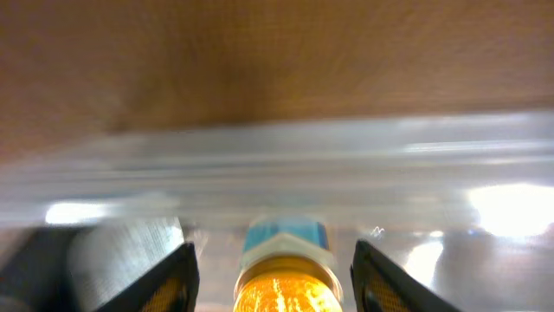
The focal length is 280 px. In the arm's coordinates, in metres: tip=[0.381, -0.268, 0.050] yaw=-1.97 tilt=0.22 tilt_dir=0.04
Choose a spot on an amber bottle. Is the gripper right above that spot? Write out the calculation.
Amber bottle: at (286, 276)
Spot straight below the gripper: (286, 194)
Gap right in the image ≈ 0.003 m
Gap up in the image ≈ -0.008 m
Image right, in the arm's axes = (cos(yaw), sin(yaw)) = (cos(-1.97), sin(-1.97)) = (-0.389, -0.921)
Image up, in the arm's axes = (-sin(yaw), cos(yaw)) = (0.921, -0.389)
Move = gap right × image right + gap up × image up = 0.003 × (-0.389, -0.921) + (-0.008) × (0.921, -0.389) = (-0.009, 0.000) m
Target = tip + move = (0.381, -0.268) + (-0.009, 0.000) = (0.372, -0.268) m
Length of the move = √((-0.009)² + 0.000²) = 0.009 m
Lined up (within 0.02 m)? 0.009 < 0.02, so yes
